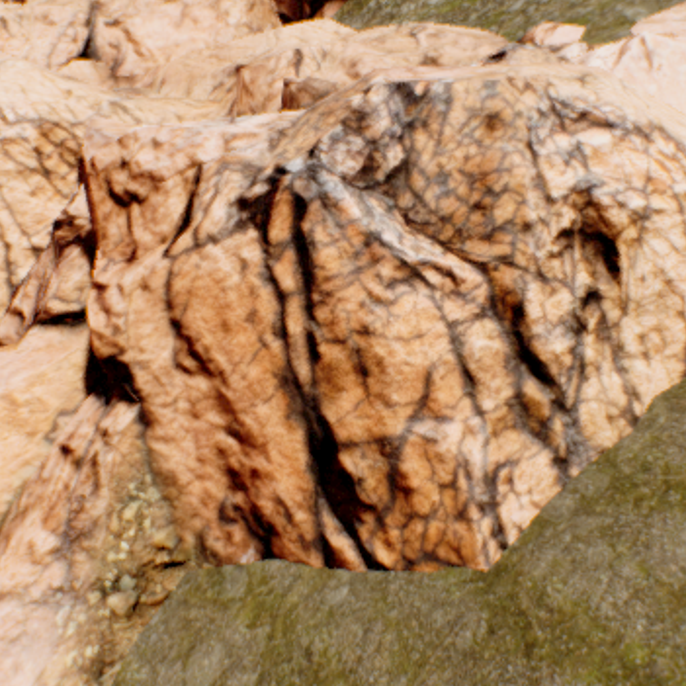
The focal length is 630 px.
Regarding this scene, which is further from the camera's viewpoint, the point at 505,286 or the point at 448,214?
the point at 448,214

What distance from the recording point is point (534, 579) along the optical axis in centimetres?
1050

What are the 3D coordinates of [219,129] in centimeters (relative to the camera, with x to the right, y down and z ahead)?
(-296, -521, 1496)

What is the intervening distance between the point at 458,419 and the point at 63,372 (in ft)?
36.7

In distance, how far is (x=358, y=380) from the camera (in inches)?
468

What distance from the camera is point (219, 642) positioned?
12.8m

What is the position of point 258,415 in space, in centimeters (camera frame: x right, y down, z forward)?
(-169, 143, 1319)

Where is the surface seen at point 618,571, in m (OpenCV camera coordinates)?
(4.31, 3.52, 9.84)

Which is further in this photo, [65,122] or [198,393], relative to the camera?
[65,122]

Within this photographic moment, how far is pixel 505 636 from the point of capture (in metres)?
10.0

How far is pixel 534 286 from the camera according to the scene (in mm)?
11204

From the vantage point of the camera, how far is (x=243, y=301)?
1300 cm

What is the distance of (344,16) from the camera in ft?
156

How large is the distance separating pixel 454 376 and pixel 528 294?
6.62 ft

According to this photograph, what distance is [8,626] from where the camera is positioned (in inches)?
521

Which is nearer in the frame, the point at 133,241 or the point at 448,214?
the point at 448,214

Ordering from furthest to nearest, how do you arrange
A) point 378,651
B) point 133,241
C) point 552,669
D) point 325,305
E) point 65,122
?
1. point 65,122
2. point 133,241
3. point 325,305
4. point 378,651
5. point 552,669

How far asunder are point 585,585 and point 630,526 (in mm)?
1271

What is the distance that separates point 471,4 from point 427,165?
30462 millimetres

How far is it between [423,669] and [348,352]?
17.6 feet

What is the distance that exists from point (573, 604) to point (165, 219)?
1159 cm

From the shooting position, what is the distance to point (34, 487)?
15.1 meters

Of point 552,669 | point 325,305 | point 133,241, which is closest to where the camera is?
point 552,669
